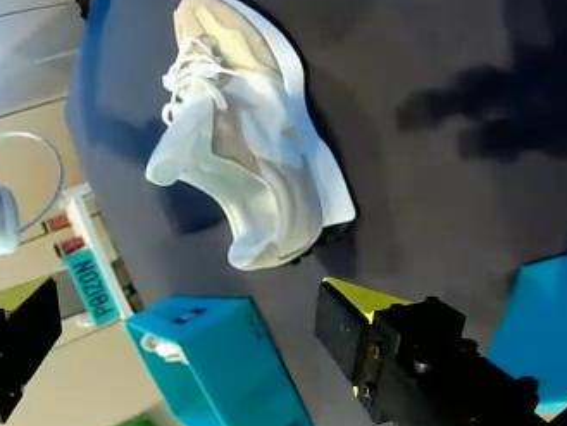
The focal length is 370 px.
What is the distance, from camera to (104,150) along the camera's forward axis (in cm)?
82.1

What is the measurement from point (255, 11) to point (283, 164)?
0.167m

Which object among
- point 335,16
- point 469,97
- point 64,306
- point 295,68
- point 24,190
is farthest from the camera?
point 24,190

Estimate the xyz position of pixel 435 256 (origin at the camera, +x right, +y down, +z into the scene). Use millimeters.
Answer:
(141, 44, 315)

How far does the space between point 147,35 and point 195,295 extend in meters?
0.519

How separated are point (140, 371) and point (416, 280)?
2635 millimetres

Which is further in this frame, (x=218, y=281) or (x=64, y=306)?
(x=64, y=306)

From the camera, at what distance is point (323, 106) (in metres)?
0.334

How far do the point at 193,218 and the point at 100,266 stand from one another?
1.359 metres

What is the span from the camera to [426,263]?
1.064ft

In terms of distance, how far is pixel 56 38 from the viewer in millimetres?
1987

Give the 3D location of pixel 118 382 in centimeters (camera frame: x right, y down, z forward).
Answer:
(-110.8, 130.3, 229.3)

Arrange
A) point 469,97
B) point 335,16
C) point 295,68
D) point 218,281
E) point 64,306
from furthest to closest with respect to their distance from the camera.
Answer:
point 64,306
point 218,281
point 295,68
point 335,16
point 469,97

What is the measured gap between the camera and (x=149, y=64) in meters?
0.512

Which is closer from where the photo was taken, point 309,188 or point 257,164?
point 257,164

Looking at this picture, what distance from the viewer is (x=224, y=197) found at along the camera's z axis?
0.357 meters

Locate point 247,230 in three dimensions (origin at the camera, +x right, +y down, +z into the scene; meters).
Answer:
(-0.034, 0.017, 0.350)

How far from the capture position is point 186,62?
316 mm

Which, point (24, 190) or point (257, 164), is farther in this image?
point (24, 190)

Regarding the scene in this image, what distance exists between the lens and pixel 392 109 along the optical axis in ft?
0.944

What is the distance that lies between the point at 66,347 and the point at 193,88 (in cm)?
246.8

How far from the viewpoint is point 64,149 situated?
199.4 cm

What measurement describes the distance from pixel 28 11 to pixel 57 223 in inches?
62.60
